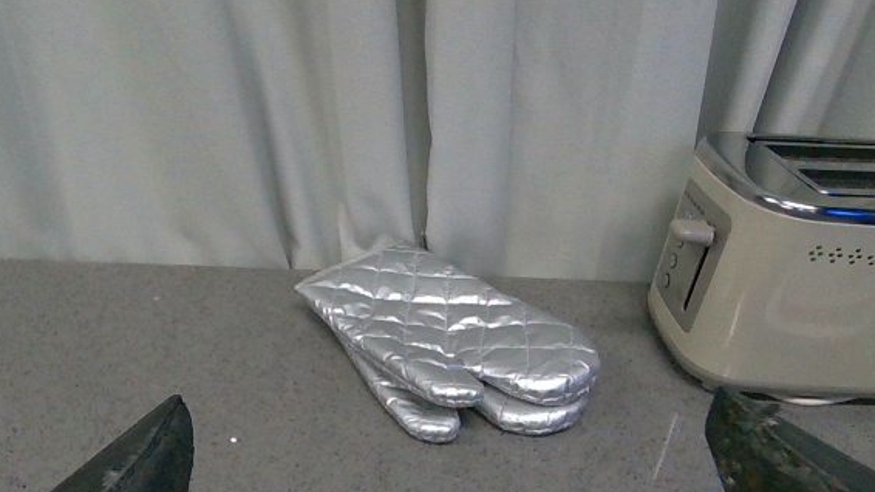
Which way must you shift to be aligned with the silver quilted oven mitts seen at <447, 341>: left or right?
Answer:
right
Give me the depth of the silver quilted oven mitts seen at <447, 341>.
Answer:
0.543 meters
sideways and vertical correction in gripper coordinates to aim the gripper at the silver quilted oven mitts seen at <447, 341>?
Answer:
0.046 meters to the right; 0.238 meters down
